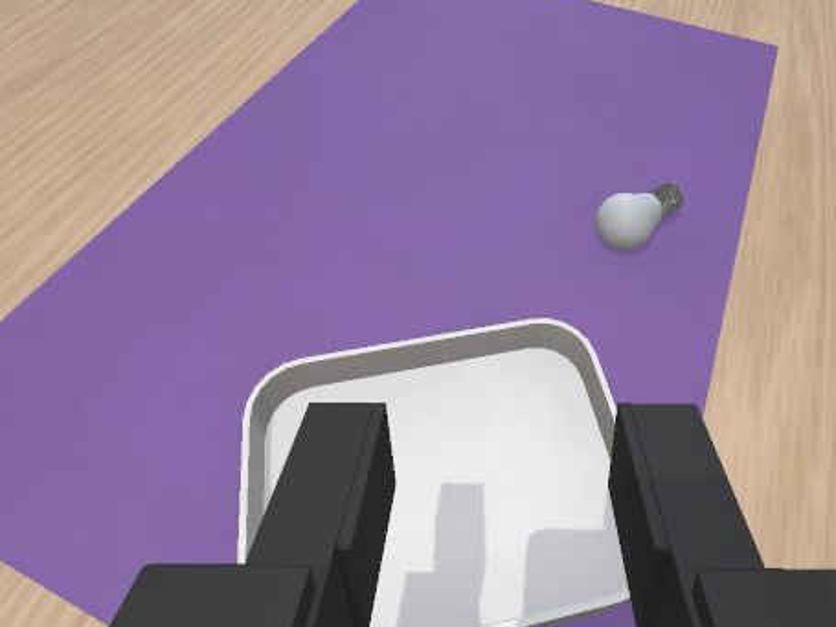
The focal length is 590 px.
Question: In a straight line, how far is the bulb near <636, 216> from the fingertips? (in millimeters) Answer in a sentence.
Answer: Measured at the fingertips, my distance to the bulb near <636, 216> is 206 mm.

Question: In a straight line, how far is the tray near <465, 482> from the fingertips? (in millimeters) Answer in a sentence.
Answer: Measured at the fingertips, my distance to the tray near <465, 482> is 137 mm.

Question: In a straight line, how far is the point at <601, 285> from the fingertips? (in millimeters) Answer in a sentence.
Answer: Measured at the fingertips, my distance to the point at <601, 285> is 201 mm.

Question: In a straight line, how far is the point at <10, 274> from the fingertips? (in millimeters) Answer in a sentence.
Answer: Measured at the fingertips, my distance to the point at <10, 274> is 311 mm.

